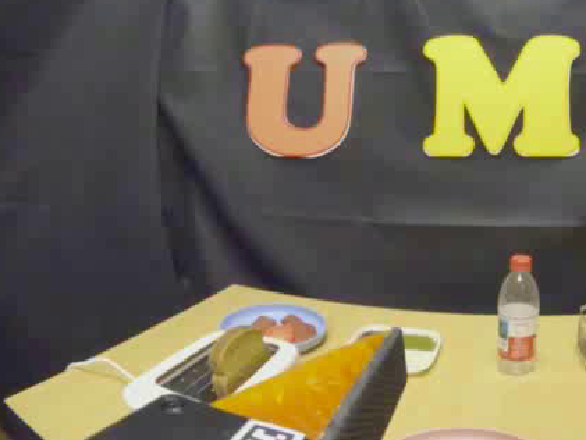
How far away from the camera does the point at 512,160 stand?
0.878m

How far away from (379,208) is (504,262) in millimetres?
319

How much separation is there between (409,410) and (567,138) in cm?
71.9

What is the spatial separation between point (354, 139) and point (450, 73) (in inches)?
11.22

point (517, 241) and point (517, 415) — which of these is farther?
point (517, 241)

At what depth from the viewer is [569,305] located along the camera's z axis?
0.876 m

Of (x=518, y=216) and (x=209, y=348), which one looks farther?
(x=518, y=216)

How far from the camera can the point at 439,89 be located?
36.37 inches

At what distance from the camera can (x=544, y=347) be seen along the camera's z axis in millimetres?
686

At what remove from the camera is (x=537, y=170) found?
2.802ft

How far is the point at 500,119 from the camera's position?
34.34 inches

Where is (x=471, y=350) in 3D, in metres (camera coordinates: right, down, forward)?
(0.288, 0.276, 0.735)

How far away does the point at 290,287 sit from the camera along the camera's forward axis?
3.789ft

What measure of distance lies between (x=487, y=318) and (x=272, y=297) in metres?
0.485

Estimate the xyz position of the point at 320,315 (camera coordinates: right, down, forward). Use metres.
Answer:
(0.040, 0.210, 0.873)

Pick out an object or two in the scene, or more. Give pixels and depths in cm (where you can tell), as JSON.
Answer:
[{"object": "red cap", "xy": [522, 263], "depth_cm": 56.9}, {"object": "white toaster", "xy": [183, 378]}]

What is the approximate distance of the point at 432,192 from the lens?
3.185 feet
